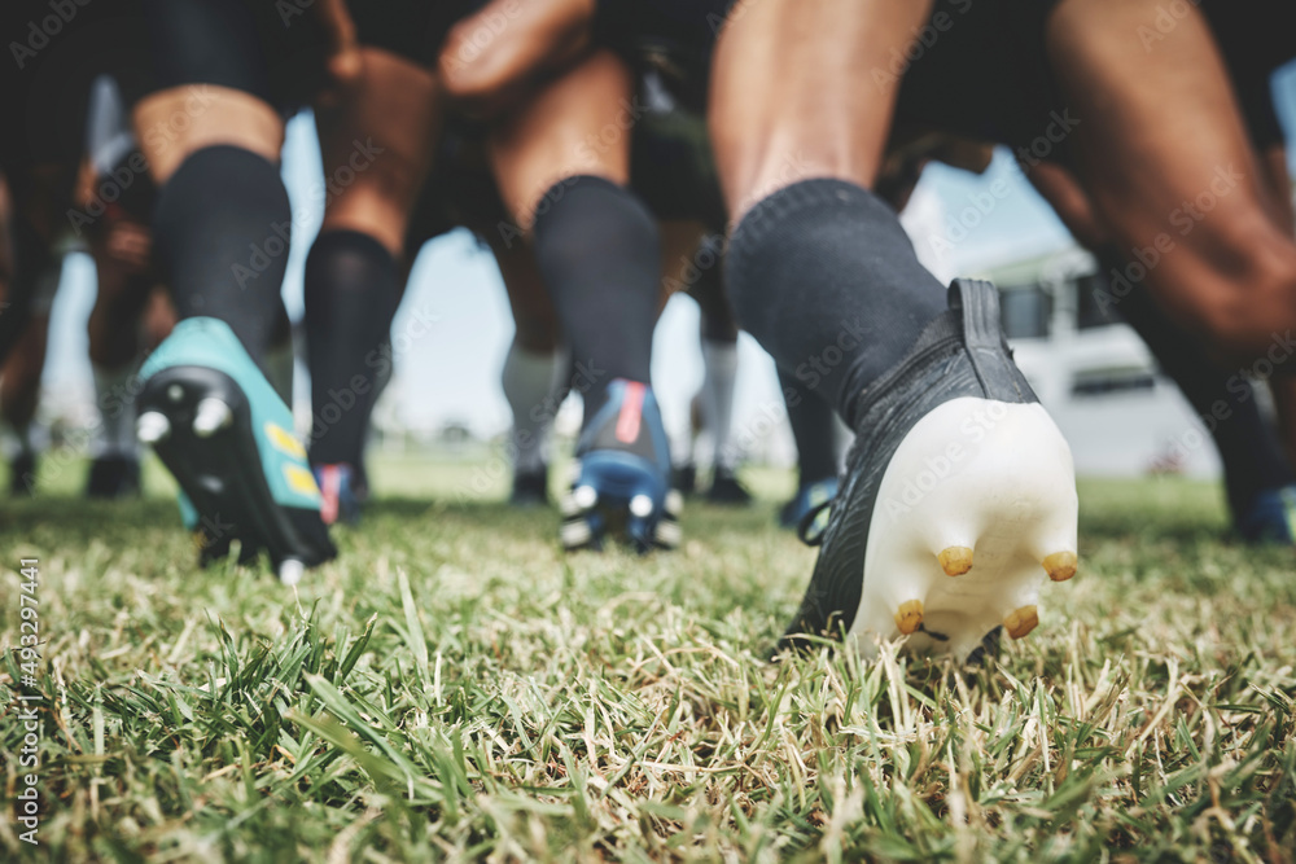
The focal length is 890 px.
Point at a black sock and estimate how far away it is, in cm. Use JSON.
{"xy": [830, 285], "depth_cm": 45.0}
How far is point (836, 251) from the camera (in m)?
0.456
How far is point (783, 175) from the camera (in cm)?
49.6
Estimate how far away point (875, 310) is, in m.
0.435
